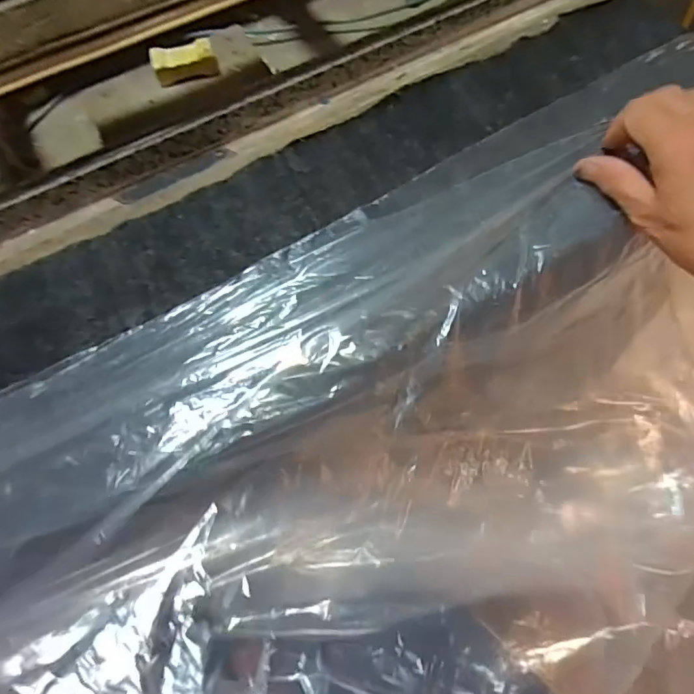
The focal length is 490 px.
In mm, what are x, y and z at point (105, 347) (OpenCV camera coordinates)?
(-164, 1, 330)

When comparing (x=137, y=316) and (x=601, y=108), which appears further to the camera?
(x=601, y=108)

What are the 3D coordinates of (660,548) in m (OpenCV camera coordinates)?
(0.260, 0.167, 0.403)

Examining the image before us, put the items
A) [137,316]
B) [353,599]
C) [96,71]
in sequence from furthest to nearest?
[96,71], [353,599], [137,316]

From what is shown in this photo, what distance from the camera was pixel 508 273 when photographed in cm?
33.6

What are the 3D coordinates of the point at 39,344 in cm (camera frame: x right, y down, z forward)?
(-20.7, -0.2, 32.7)

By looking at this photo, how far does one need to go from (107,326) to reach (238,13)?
1.042 ft

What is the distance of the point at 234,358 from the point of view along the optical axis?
0.312m

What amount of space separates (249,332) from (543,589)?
31.2cm

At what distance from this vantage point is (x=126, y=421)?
30.8 cm

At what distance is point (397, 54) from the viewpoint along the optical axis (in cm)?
41.0

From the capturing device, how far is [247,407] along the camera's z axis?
30.3cm

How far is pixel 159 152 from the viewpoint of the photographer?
0.377 metres

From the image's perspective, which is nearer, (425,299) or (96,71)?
(425,299)

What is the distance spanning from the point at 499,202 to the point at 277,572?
32.5cm

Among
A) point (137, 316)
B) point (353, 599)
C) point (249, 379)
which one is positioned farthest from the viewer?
point (353, 599)

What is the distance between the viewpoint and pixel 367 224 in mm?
358

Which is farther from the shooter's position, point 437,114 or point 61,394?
point 437,114

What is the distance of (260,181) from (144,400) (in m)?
0.185

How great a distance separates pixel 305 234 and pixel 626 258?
0.793 feet

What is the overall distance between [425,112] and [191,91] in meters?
0.190

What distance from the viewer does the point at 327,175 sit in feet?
1.232

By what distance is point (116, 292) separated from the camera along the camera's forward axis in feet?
1.140
